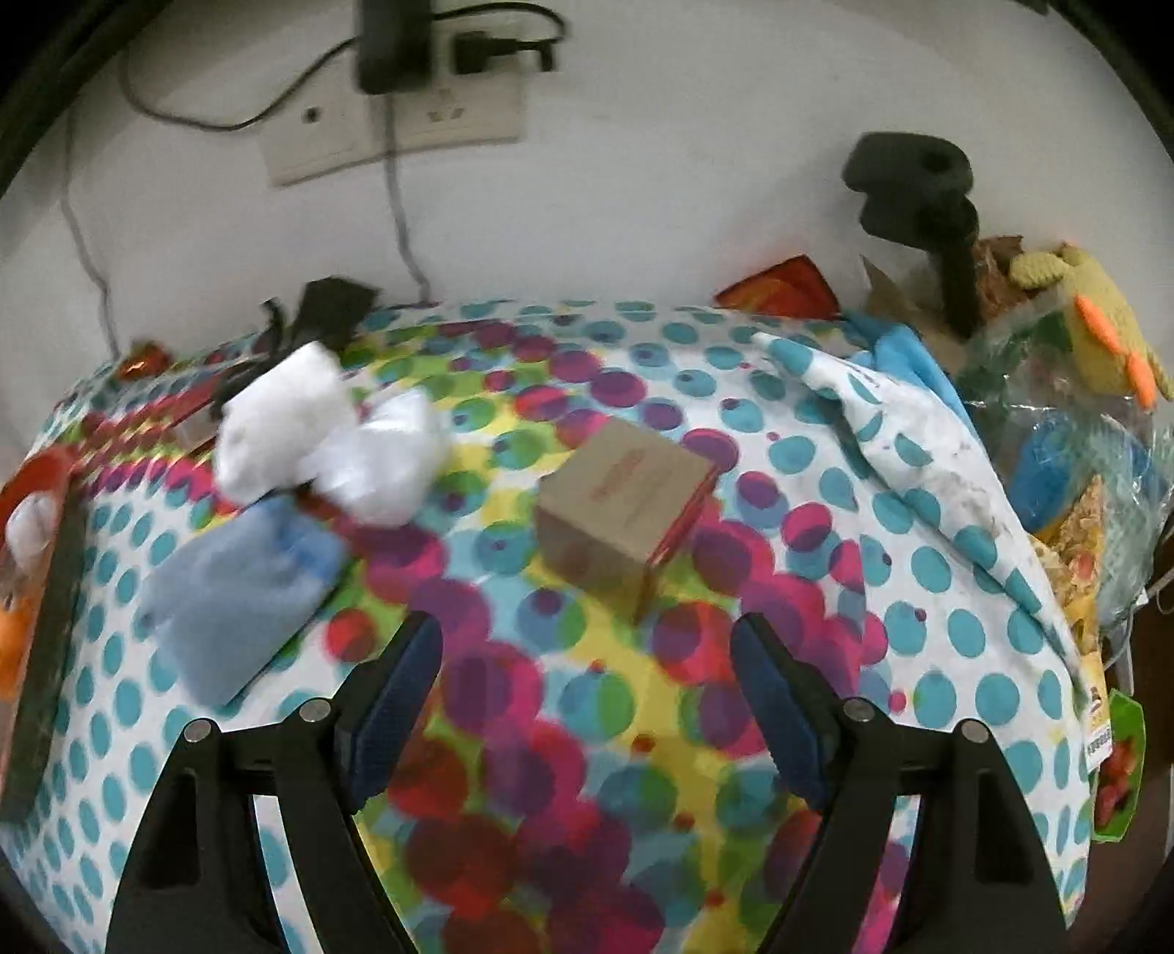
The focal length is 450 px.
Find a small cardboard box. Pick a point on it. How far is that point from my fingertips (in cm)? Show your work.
Where the fingertips would meet: at (589, 623), depth: about 12.9 cm
Small cardboard box: at (624, 514), depth: about 12.6 cm
Ahead = object depth - fingertip depth = 12.6 - 12.9 = -0.3 cm
Right of the fingertips: about 1.0 cm
Down from the fingertips: about -3.2 cm
Distance = sqrt(ahead^2 + right^2 + down^2) = sqrt((-0.3)^2 + 1.0^2 + (-3.2)^2) = 3.4 cm
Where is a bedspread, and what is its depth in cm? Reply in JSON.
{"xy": [734, 845], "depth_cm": 10.3}
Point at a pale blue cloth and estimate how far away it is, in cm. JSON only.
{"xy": [235, 588], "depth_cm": 12.6}
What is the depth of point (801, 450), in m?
0.199
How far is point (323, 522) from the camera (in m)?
0.176
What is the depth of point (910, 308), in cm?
22.6
